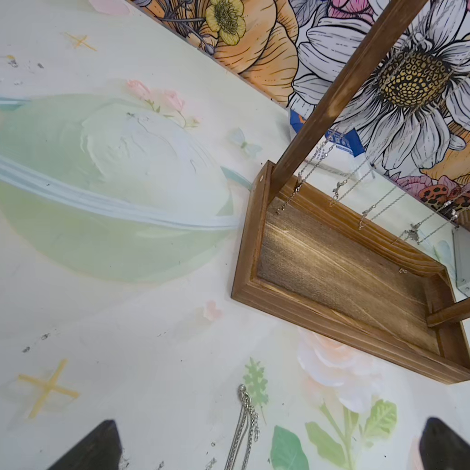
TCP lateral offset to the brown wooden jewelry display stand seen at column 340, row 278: Right by 7.8 centimeters.
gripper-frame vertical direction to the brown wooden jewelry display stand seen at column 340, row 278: Down.
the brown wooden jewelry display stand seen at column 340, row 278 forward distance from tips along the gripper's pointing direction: 25.6 centimeters.
